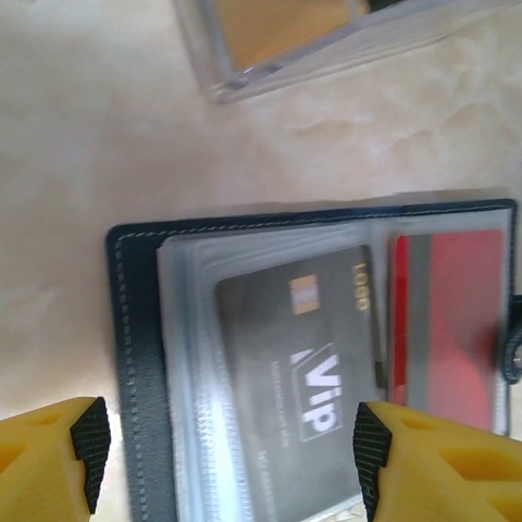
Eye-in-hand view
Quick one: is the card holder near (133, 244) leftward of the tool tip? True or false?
True
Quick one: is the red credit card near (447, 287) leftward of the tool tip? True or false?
False
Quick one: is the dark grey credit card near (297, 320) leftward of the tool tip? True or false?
False
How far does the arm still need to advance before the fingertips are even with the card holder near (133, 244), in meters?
Approximately 0.039 m
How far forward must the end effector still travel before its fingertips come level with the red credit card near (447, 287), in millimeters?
Approximately 65 mm
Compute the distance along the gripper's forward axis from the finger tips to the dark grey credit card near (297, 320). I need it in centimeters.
Approximately 4.0 cm
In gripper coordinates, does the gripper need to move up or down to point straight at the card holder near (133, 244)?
Up
